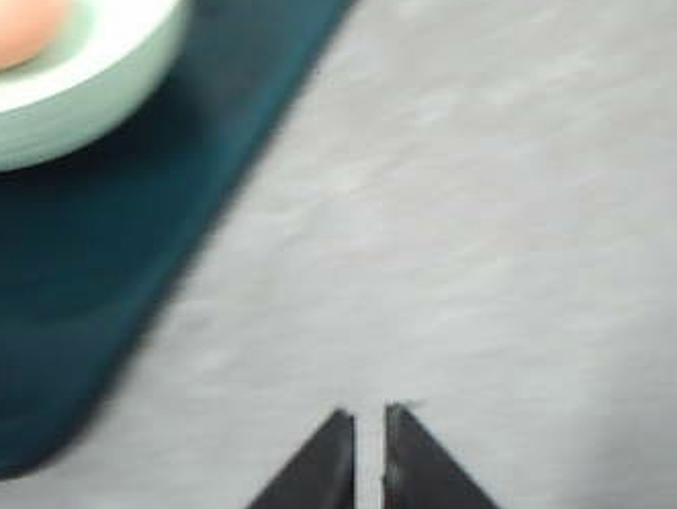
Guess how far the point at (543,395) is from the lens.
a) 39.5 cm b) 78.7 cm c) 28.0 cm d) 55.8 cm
c)
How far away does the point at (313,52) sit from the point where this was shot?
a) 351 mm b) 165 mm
a)
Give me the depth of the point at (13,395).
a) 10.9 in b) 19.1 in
a)
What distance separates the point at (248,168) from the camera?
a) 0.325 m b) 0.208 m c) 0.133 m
a)
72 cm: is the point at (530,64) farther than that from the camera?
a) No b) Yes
a)
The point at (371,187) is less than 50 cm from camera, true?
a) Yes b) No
a)
